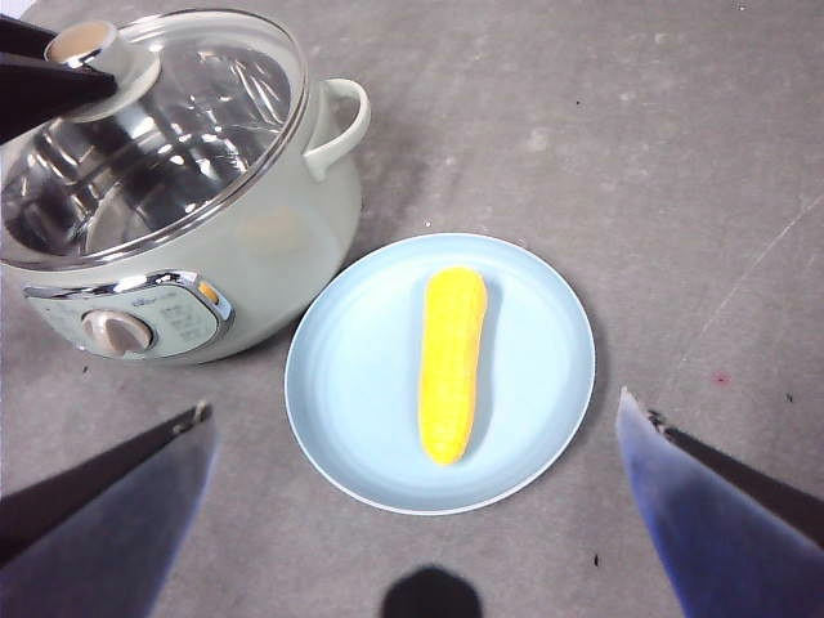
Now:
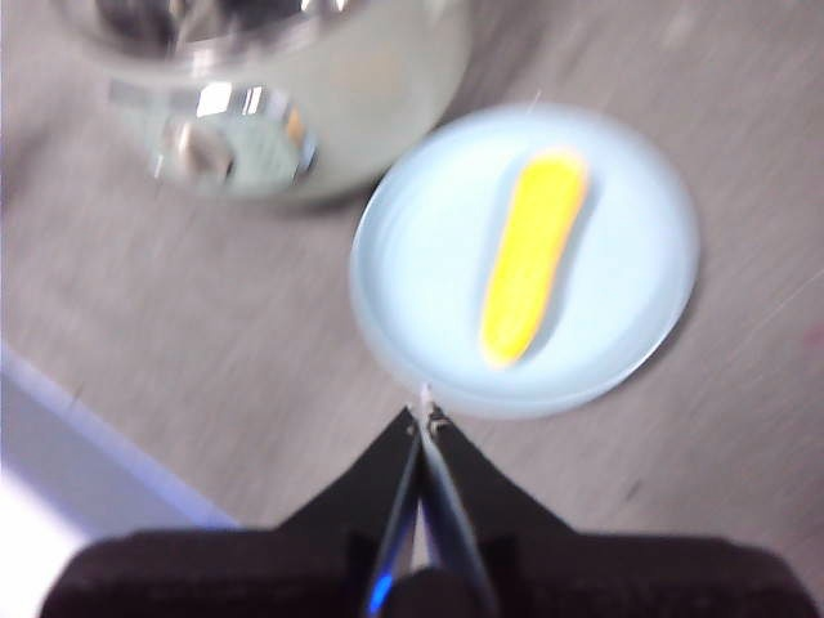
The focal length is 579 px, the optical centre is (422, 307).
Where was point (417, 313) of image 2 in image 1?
[359, 432]
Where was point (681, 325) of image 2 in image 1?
[602, 393]
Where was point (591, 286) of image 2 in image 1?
[514, 373]
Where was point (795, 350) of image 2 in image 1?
[706, 397]
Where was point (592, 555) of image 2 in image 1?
on the gripper
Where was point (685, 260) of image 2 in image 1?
[590, 334]
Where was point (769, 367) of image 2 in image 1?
[687, 417]
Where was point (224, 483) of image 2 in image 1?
out of view
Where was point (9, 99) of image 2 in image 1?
out of view
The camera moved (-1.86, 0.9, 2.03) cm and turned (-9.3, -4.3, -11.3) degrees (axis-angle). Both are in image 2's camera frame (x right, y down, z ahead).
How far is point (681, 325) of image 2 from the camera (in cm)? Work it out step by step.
Same point in image 1: (602, 393)
Lens distortion: small
With the camera's turn undone = (602, 393) rotated by (9.3, 4.3, 11.3) degrees = (636, 338)
Disparity in x = 636 - 681 = -45 px
Pixels from centre = 636 - 422 = 214 px
Depth = (focal length × move right - pixels from centre × move ahead) / disparity = (579 × (-1.86) - 214 × 2.03) / (-45) = (-1076.94 - 434.42) / (-45) = -1511.36 / (-45) = 33.6 cm
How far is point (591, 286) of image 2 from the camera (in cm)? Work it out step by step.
Same point in image 1: (514, 373)
Lens distortion: small
With the camera's turn undone = (514, 373) rotated by (9.3, 4.3, 11.3) degrees = (552, 301)
Disparity in x = 552 - 591 = -39 px
Pixels from centre = 552 - 422 = 130 px
Depth = (focal length × move right - pixels from centre × move ahead) / disparity = (579 × (-1.86) - 130 × 2.03) / (-39) = (-1076.94 - 263.9) / (-39) = -1340.84 / (-39) = 34.4 cm
